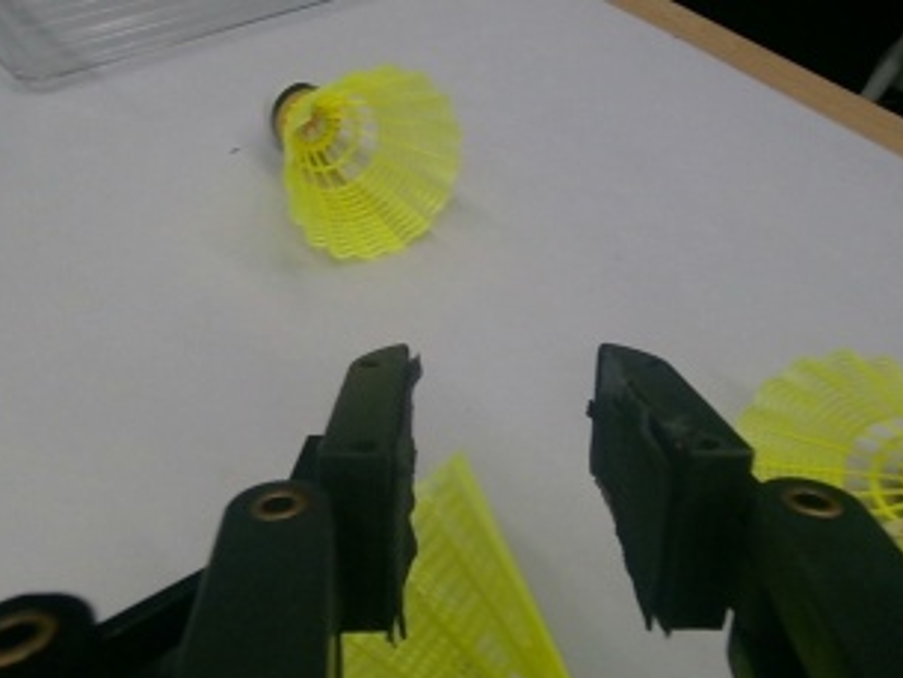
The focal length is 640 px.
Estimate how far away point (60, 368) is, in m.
0.19
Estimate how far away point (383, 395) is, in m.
0.09
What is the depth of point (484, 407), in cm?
20.1
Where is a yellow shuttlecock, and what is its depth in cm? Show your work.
Pixel: (368, 125)
Edges: (355, 71), (390, 249)
Apparent size = √((390 - 355)² + (249 - 71)²) = 181 px
Real size ≈ 6.1 cm
Distance = focal length · real size / apparent size = 640 · 6.1 / 181 = 21.6 cm
